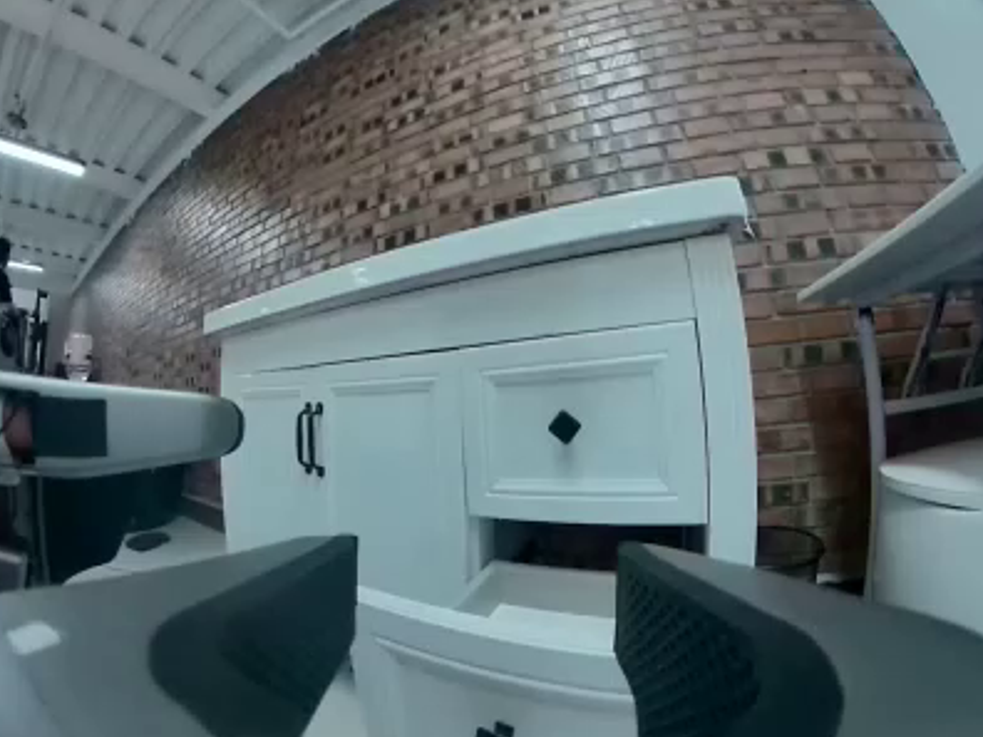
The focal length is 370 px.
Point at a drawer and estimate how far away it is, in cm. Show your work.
Location: (587, 428)
Opposite edges: (466, 432), (704, 421)
Size in the image = sqrt((704 - 466)^2 + (432 - 421)^2) = 238 px
True size ≈ 27.6 cm
Distance from the camera = focal length * true size / size in the image = 370 * 27.6 / 238 = 42.9 cm
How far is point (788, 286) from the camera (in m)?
0.66
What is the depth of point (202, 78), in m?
2.01
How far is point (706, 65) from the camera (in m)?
0.73
